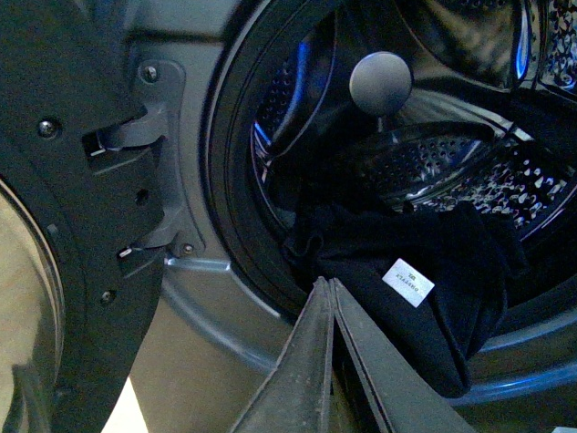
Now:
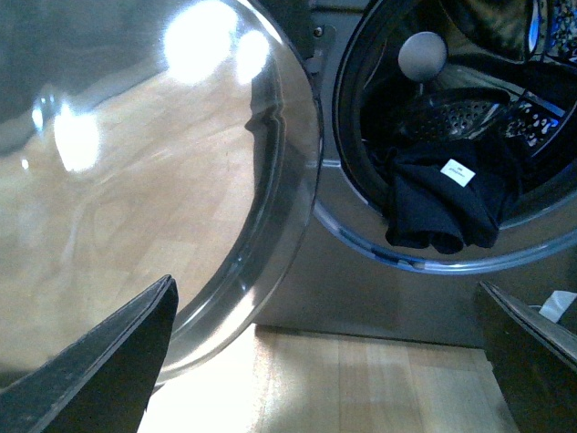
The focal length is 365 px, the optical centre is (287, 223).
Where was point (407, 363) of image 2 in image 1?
hidden
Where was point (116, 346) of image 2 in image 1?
on the gripper
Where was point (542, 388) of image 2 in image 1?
on the gripper
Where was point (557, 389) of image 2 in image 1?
on the gripper
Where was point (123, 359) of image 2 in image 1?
on the gripper
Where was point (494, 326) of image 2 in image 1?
on the gripper
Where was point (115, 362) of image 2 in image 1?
on the gripper
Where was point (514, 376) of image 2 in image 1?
on the gripper
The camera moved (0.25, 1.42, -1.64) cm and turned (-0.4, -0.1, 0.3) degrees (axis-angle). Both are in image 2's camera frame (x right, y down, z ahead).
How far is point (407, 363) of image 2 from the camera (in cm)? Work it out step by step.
Match in image 1: hidden, so can't triangulate
Depth ≈ 69.1 cm
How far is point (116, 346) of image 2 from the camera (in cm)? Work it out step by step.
Match in image 1: it moves with the camera, so can't triangulate
Depth ≈ 7.0 cm
